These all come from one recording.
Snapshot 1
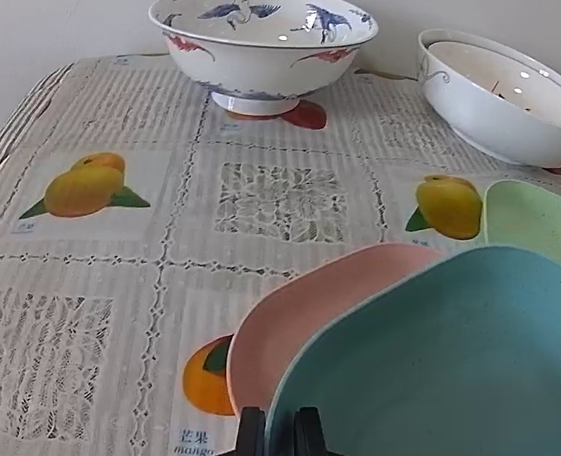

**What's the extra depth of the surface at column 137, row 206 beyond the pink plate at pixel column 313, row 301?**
73 millimetres

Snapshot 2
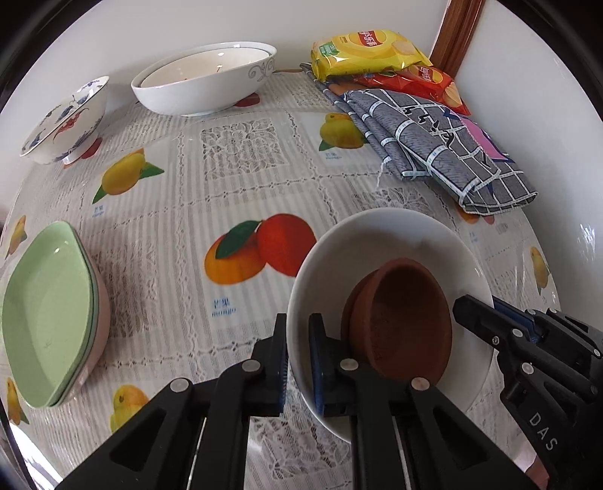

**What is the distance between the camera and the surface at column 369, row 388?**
63 millimetres

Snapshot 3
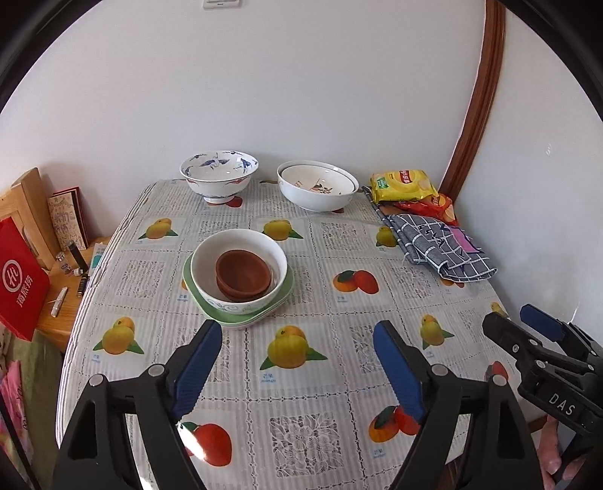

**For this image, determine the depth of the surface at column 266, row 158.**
579 millimetres

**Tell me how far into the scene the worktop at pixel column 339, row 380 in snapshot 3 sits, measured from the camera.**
265 millimetres

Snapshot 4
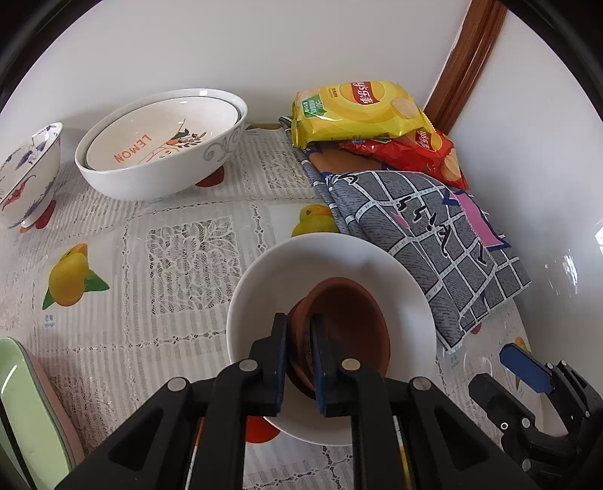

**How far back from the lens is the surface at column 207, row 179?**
230 millimetres

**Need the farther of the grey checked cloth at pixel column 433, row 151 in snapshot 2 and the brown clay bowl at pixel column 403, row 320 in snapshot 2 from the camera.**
the grey checked cloth

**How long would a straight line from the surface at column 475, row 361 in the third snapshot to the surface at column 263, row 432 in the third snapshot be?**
367 millimetres

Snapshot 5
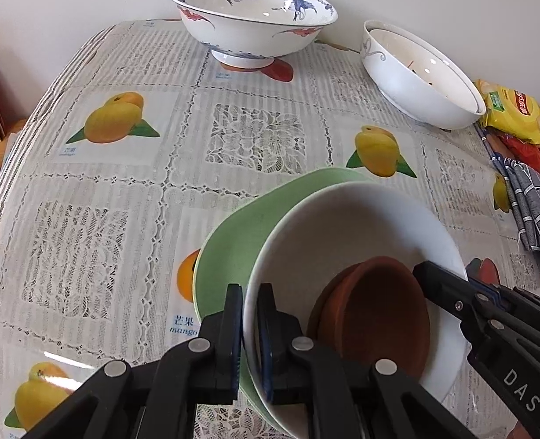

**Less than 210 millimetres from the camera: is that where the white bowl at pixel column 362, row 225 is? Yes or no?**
yes

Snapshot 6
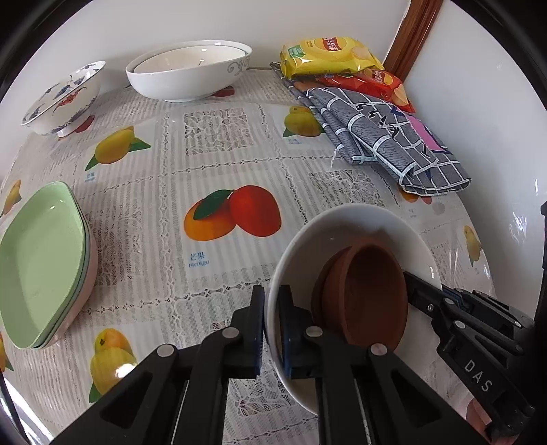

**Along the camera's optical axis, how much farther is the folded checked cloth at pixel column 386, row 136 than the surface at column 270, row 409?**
68 millimetres

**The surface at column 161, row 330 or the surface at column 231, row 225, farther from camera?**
the surface at column 231, row 225

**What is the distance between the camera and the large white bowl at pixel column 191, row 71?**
175 millimetres

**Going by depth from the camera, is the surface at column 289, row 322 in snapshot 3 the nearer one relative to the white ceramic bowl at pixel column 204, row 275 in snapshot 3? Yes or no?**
no

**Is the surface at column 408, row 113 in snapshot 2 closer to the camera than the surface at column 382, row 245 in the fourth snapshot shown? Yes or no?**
no

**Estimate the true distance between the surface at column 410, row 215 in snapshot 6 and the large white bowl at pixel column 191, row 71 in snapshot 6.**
314 millimetres

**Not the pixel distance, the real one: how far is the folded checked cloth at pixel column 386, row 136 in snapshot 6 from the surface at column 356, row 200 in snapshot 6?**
82 millimetres

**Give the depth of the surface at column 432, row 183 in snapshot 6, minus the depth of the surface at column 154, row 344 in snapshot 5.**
98 millimetres

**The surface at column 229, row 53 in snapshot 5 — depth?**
226 millimetres

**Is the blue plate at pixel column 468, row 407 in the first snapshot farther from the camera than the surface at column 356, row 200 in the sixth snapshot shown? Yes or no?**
no

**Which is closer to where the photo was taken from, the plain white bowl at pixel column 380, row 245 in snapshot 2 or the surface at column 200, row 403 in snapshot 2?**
the surface at column 200, row 403 in snapshot 2

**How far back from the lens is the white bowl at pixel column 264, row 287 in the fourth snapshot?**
129 millimetres

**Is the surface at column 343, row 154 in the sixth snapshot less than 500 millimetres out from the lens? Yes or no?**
yes

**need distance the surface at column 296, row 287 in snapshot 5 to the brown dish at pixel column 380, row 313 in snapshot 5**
47 millimetres

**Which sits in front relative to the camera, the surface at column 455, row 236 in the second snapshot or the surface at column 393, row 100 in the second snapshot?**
the surface at column 455, row 236 in the second snapshot

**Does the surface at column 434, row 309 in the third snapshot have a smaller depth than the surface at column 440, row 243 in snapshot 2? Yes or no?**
no

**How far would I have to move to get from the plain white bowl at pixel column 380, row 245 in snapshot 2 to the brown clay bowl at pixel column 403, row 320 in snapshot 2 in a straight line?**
46 millimetres

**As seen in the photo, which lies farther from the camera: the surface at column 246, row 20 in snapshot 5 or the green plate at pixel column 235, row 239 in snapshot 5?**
the surface at column 246, row 20 in snapshot 5

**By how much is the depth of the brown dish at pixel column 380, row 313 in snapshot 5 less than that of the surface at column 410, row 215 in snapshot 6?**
94 millimetres

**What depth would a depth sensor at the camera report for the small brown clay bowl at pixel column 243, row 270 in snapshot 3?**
296 millimetres

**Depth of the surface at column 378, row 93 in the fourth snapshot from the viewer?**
231 millimetres

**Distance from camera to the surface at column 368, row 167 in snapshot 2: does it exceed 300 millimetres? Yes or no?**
no

